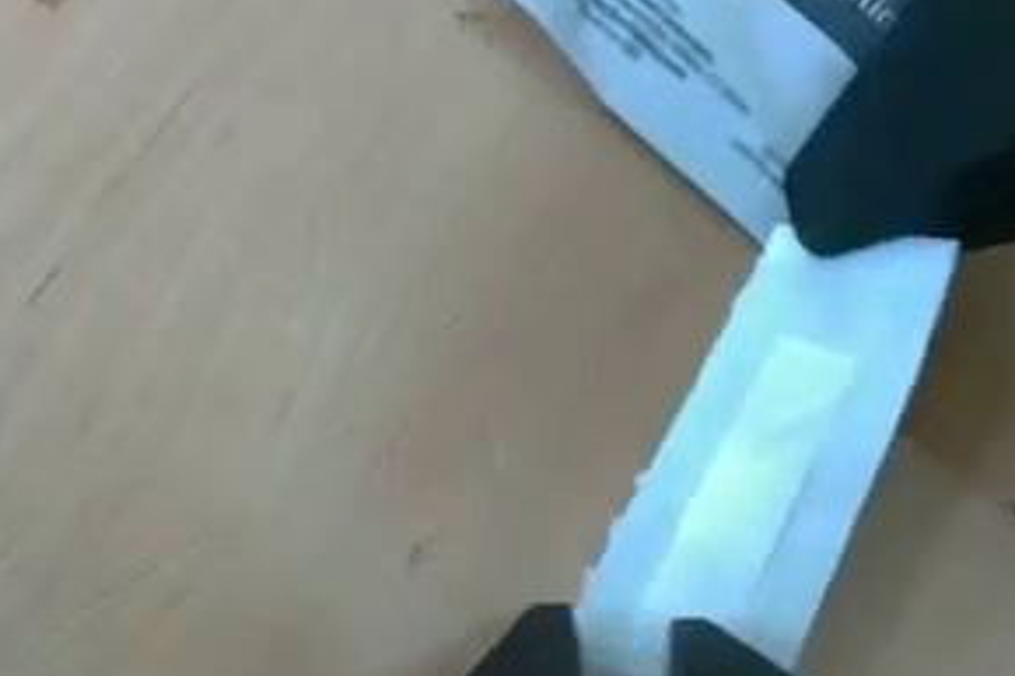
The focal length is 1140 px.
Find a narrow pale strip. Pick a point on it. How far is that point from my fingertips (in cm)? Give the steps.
Where the fingertips would meet: at (636, 663), depth ≈ 11.0 cm
Narrow pale strip: at (764, 492), depth ≈ 11.8 cm
Ahead = object depth - fingertip depth = 11.8 - 11.0 = 0.8 cm
Right of the fingertips ≈ 1.4 cm
Down from the fingertips ≈ -1.6 cm
Straight-line distance = sqrt(ahead^2 + right^2 + down^2) = sqrt(0.8^2 + 1.4^2 + (-1.6)^2) = 2.3 cm
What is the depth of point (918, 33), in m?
0.114
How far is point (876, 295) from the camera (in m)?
0.123
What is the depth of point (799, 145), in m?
0.132
